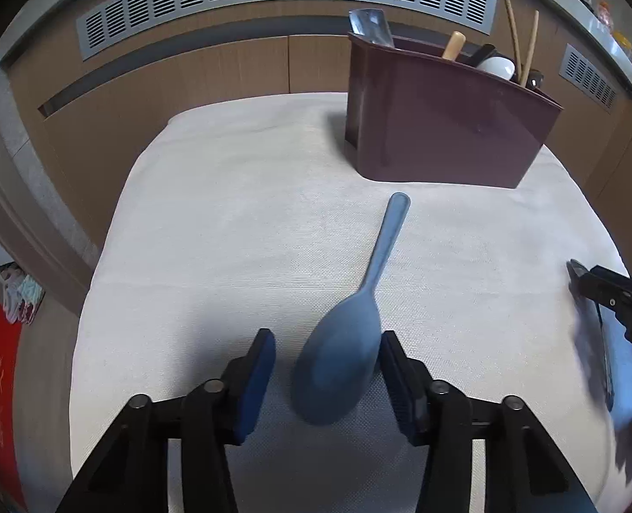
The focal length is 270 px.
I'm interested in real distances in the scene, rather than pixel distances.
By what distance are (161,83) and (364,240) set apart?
1.160 ft

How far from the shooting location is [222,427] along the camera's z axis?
6.2 centimetres

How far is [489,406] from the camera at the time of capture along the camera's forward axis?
0.211 feet

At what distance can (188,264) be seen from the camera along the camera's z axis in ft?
0.496

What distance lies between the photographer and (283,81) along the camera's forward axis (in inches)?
11.90

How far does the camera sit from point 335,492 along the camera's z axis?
0.269 feet

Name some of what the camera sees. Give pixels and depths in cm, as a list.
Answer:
- maroon utensil holder [446,124]: 15.3 cm
- light blue plastic spoon [338,362]: 10.5 cm

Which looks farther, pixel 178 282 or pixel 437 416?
pixel 178 282

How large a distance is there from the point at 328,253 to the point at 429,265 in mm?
62

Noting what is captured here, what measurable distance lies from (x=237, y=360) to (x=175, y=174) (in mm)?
187

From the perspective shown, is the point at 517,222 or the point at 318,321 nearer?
the point at 318,321

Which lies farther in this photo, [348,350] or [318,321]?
[318,321]

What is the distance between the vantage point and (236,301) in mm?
138

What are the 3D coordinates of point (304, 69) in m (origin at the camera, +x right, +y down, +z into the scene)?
(-0.018, -0.251, 0.291)

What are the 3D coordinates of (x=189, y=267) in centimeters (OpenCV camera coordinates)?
(-7.8, 0.6, 15.0)

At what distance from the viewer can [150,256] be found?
0.509ft

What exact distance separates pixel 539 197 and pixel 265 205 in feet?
0.896

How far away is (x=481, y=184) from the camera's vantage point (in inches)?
7.97
